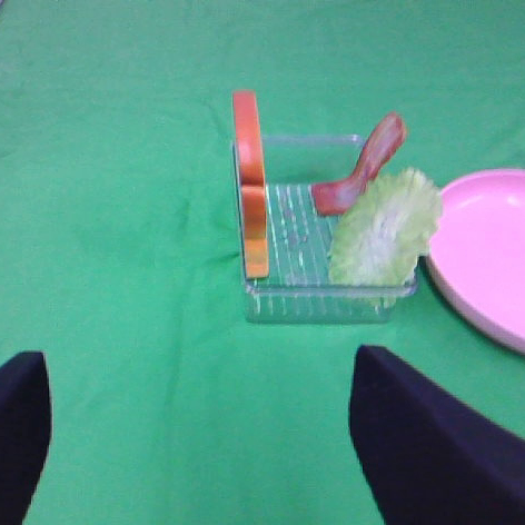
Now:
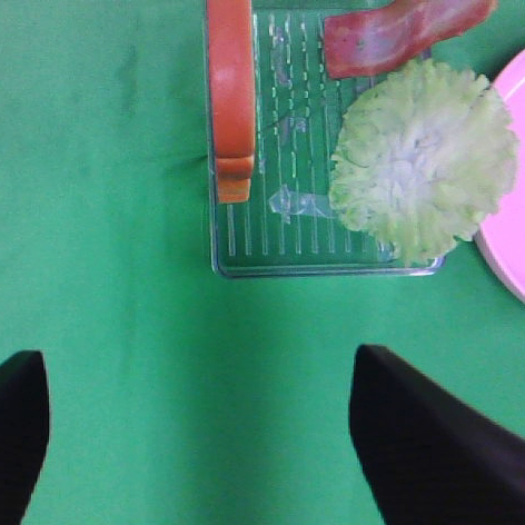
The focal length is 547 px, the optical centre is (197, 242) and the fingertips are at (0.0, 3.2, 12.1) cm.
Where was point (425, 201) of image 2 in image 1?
[395, 252]
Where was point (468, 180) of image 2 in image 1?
[416, 224]
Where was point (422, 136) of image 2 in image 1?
[384, 219]
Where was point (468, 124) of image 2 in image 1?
[409, 197]
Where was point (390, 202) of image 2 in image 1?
[374, 270]
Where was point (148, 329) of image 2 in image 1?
[192, 354]
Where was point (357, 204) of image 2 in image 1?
[351, 280]
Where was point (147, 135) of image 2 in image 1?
[194, 243]
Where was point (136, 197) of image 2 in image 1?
[186, 276]
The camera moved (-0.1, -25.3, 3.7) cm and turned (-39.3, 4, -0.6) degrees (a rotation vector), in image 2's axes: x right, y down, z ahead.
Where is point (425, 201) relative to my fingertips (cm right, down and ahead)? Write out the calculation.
In image 1: (395, 252)
Lens distortion: small
Without the rotation = (395, 252) rotated by (39.3, -4, 0.6) degrees = (400, -180)
Parallax in y = -180 − 201 = -381 px
Pixels from centre = -180 − 242 = -422 px
Depth = (focal length × move down − pixels from centre × move ahead) / parallax = (547 × (-25.3) − (-422) × 3.7) / (-381) = (-13839.1 − (-1561.4)) / (-381) = -12277.7 / (-381) = 32.2 cm
Right of the camera = (x − centre x) × depth / focal length = (425 − 197) × 32.2 / 547 = 13.4 cm
Down from the camera = (y − centre y) × depth / focal length = (201 − 242) × 32.2 / 547 = -2.4 cm
Offset = (right, down, depth) − fingertips = (13.4, -2.4, 32.2) − (0.0, 3.2, 12.1) = (13.4, -5.6, 20.1) cm
If I closed now, would that point be between the fingertips? no
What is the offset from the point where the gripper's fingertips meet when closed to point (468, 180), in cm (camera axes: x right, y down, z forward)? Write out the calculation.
In image 1: (416, 224)
Lens distortion: small
Without the rotation = (416, 224) rotated by (39.3, -4, 0.6) degrees = (436, -225)
Parallax in y = -225 − 180 = -405 px
Pixels from centre = -225 − 242 = -467 px
Depth = (focal length × move down − pixels from centre × move ahead) / parallax = (547 × (-25.3) − (-467) × 3.7) / (-405) = (-13839.1 − (-1727.9)) / (-405) = -12111.2 / (-405) = 29.9 cm
Right of the camera ≈ 14.6 cm
Down from the camera ≈ -3.3 cm
Offset = (right, down, depth) − fingertips = (14.6, -3.3, 29.9) − (0.0, 3.2, 12.1) = (14.6, -6.5, 17.8) cm
If I closed now, would that point be between the fingertips? no
